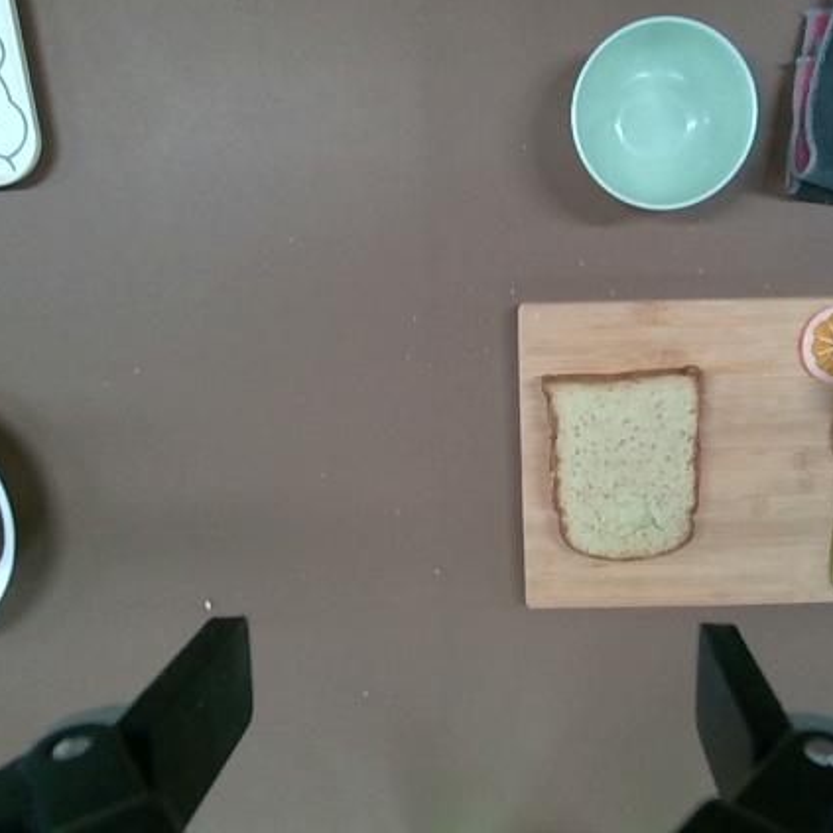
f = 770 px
Which direction, left or right, aligns the end effector with the green bowl at (664, 113)? -> The green bowl at (664, 113)? right.
From the camera, how far is the green bowl at (664, 113) in meters? -> I'd say 0.526 meters.
